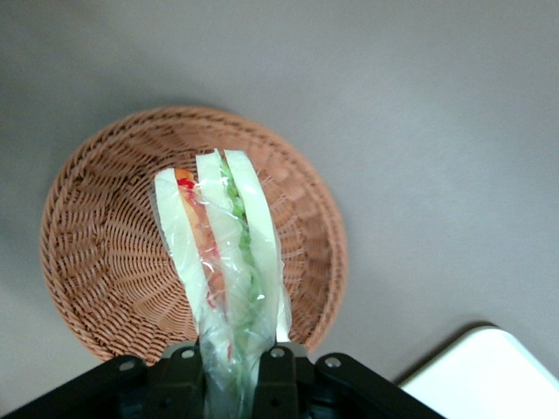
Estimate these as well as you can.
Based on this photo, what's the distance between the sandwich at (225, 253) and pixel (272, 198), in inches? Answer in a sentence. Taking depth into account, the sandwich at (225, 253) and pixel (272, 198) are 8.1 inches apart.
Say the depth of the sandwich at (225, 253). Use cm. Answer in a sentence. The range from the camera to the sandwich at (225, 253) is 14.0 centimeters.
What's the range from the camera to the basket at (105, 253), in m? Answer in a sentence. The depth of the basket at (105, 253) is 0.369 meters.
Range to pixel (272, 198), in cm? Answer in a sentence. The z-distance from the camera to pixel (272, 198) is 34.4 centimeters.
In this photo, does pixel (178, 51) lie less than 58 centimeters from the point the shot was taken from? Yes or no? Yes
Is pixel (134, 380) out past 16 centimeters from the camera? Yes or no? No
